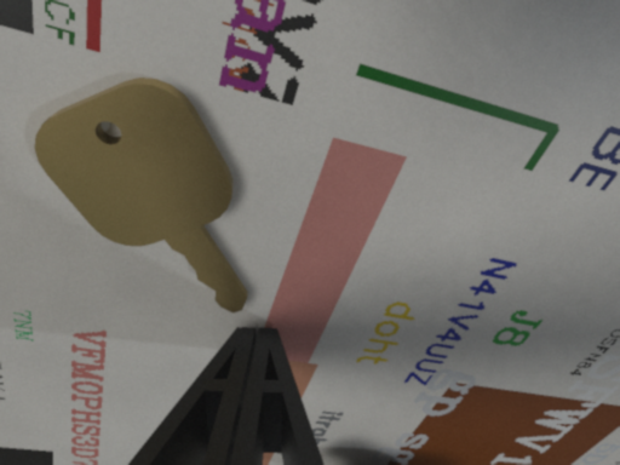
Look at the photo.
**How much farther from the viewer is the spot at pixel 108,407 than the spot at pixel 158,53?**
2.1 in.

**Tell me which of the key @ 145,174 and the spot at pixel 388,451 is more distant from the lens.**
The spot at pixel 388,451.

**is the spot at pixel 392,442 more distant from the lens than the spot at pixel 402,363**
Yes.

